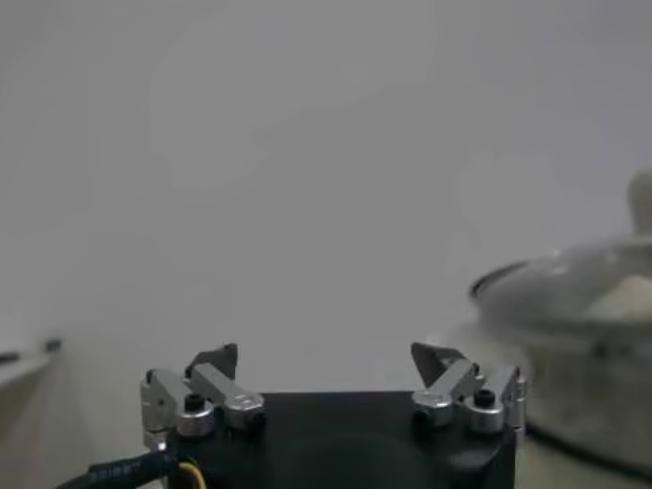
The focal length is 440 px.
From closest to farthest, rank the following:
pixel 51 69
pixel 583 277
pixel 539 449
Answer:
pixel 539 449 < pixel 583 277 < pixel 51 69

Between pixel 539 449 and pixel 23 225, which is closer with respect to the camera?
pixel 539 449

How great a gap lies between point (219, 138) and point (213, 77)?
0.276 ft

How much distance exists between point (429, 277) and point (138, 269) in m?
0.40

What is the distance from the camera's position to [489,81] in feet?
1.98

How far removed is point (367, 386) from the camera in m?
0.60

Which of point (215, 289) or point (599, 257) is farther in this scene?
point (215, 289)

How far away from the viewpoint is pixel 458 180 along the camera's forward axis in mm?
596

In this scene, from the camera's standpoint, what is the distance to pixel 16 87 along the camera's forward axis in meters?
0.59

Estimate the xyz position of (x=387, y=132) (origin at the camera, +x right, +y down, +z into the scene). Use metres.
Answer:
(0.080, -0.150, 0.594)

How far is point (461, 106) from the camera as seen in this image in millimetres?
598

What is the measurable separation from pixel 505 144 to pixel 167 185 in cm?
45.7

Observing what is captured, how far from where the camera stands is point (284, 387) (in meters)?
0.59

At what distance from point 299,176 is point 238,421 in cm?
46.8

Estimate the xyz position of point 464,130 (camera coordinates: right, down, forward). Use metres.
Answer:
(0.182, -0.150, 0.596)

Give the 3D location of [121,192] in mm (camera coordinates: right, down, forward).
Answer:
(-283, -72, 589)

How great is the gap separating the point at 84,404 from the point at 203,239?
289mm

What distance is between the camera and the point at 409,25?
607mm

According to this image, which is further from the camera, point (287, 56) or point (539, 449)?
point (287, 56)

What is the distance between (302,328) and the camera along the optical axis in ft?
1.95

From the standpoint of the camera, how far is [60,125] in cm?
58.7

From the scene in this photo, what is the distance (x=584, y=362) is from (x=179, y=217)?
0.51m

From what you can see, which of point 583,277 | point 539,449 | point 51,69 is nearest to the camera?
point 539,449
